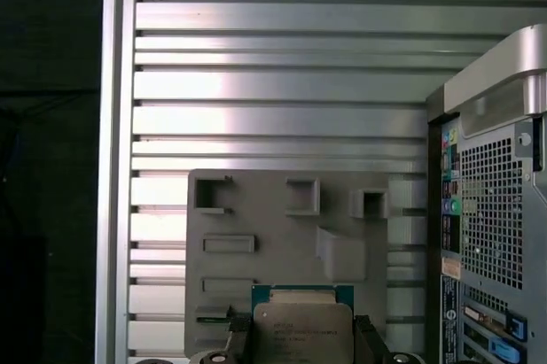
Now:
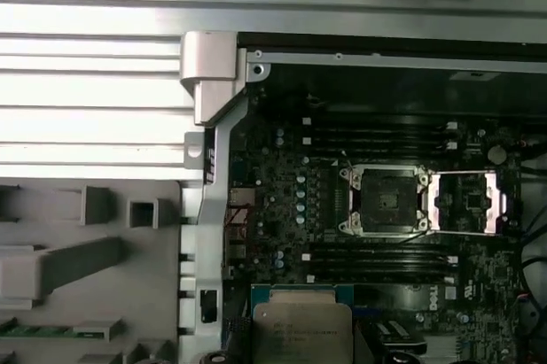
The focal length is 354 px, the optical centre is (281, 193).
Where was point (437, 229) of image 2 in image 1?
out of view
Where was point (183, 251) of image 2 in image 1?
[390, 241]
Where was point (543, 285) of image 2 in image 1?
out of view
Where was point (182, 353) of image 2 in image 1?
[389, 341]
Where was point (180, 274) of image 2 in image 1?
[388, 264]
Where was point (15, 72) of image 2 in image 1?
[225, 68]
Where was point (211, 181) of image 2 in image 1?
[538, 168]
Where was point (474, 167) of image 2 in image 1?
out of view
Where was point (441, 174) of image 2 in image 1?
out of view
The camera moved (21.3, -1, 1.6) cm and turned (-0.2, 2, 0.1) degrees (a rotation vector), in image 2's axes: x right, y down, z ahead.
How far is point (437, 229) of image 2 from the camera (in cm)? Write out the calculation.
Match in image 1: out of view, so can't triangulate
Estimated depth ≈ 35.3 cm
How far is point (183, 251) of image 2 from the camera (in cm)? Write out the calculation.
Match in image 1: (390, 241)
Lens distortion: small
With the camera's turn undone = (390, 241) rotated by (0.2, -2, -0.1) degrees = (377, 239)
Parallax in x = 377 - 183 = 194 px
Pixels from centre = 377 - 281 = 96 px
Depth = (focal length * move right - pixels from centre * move ahead) / parallax = (354 * 21.3 - 96 * 1.6) / 194 = (7540.2 - 153.6) / 194 = 7386.6 / 194 = 38.1 cm
